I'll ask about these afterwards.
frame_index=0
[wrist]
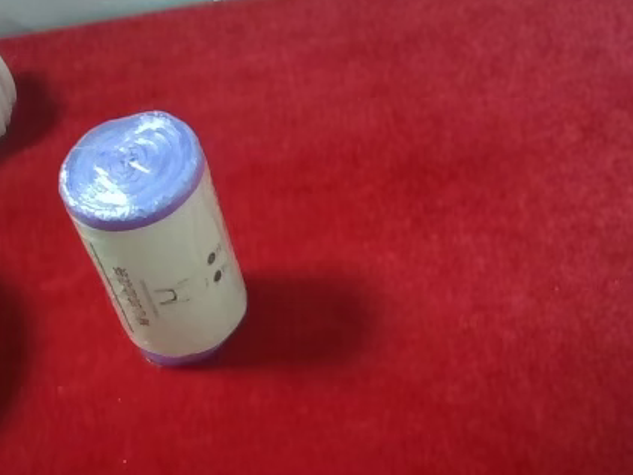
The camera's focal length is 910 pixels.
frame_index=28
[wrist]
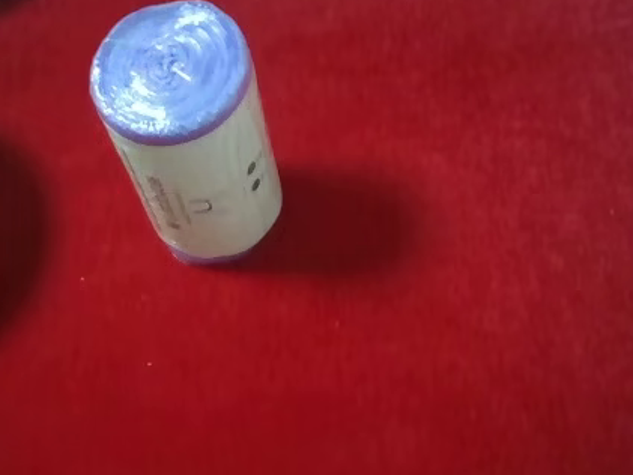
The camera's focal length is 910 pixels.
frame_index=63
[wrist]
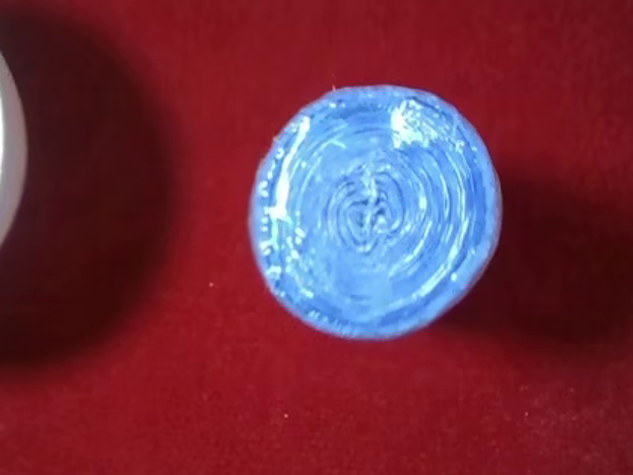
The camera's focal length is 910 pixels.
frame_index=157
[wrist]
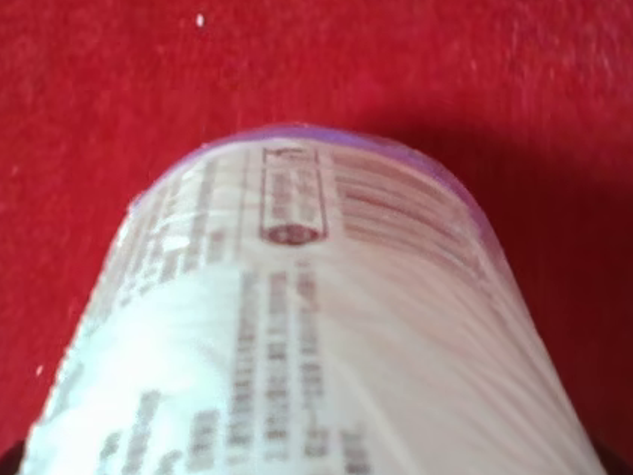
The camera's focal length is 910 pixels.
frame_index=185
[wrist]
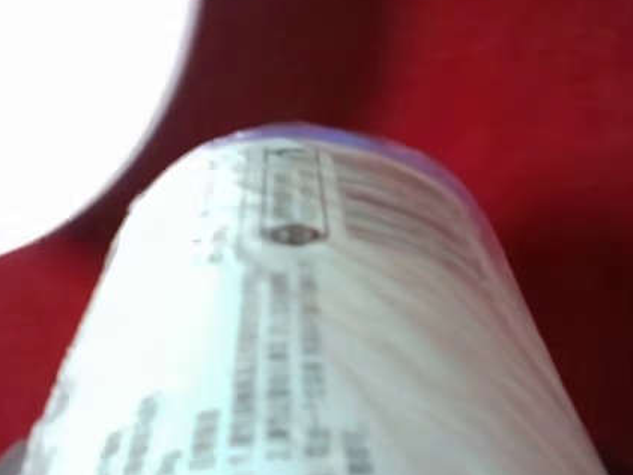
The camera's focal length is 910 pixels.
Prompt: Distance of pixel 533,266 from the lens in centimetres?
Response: Roughly 26.0 cm from the viewpoint.

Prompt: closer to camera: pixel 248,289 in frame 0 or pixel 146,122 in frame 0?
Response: Pixel 146,122 in frame 0, I think.

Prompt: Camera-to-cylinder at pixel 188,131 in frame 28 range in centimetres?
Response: 34.0 cm, roughly.

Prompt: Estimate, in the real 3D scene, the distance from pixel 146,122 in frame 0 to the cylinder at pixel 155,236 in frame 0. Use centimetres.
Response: It comes to 5.6 cm.

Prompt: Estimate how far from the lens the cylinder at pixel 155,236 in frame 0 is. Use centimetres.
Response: The cylinder at pixel 155,236 in frame 0 sits about 38.1 cm away.

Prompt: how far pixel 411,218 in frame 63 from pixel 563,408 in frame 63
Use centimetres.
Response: Just about 14.3 cm.

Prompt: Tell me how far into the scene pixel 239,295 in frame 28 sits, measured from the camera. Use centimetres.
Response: It's 43.2 cm away.

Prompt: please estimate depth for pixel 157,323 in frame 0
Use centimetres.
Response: Roughly 42.6 cm from the viewpoint.

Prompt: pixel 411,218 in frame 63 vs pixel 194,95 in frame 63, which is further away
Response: Farther: pixel 194,95 in frame 63

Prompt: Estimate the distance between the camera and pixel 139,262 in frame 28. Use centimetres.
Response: Around 44.3 cm.

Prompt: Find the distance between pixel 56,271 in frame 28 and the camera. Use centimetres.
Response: I'd say 44.4 cm.

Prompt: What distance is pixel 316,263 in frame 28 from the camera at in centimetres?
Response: It's about 43.7 cm away.

